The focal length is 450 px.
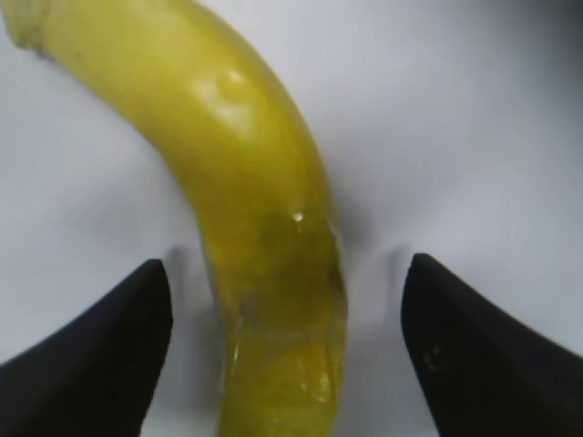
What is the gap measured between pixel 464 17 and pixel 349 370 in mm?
110

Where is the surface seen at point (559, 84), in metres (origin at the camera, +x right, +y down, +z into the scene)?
(0.073, -0.032, 0.124)

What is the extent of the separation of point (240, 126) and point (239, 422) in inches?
3.00

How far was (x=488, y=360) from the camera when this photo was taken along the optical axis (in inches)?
3.01

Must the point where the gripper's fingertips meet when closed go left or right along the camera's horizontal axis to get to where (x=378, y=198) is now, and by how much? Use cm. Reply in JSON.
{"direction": "right", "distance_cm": 2.6}

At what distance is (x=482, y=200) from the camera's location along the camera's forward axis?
0.131 meters

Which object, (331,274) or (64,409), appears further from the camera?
(331,274)

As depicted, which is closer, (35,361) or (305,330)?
(35,361)

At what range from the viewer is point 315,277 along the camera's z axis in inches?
4.21

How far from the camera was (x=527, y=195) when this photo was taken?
131 millimetres

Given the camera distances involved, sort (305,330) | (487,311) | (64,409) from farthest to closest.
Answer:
(305,330) → (487,311) → (64,409)

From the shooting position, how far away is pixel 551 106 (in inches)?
4.95

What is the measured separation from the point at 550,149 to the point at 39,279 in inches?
6.04

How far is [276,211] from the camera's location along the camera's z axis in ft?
0.336

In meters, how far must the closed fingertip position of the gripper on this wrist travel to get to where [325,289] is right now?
0.016

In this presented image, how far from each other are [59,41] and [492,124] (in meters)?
0.114

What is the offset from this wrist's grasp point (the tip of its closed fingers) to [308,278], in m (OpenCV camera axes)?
(0.005, -0.007, -0.015)

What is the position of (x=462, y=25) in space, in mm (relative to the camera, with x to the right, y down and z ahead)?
(45, -47, 121)

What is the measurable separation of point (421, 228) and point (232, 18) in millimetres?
80

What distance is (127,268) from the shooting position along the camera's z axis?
133 millimetres

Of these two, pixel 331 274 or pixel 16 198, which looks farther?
pixel 16 198

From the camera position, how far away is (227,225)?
4.13 inches

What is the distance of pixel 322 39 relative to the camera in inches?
4.78

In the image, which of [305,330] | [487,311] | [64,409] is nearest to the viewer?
[64,409]

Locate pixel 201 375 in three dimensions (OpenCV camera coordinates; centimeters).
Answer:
(-2.9, 5.4, 14.1)

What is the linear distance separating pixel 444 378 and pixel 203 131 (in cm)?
7.5

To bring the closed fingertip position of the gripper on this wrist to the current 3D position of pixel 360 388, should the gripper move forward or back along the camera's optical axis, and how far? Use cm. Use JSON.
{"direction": "forward", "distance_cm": 2.4}
